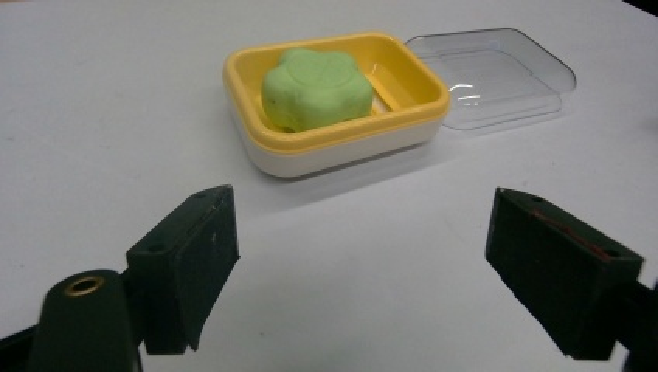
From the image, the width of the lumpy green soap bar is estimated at 62 mm.
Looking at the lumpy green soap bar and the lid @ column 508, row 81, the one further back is the lid.
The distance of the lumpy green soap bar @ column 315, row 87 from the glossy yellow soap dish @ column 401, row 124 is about 54 mm.
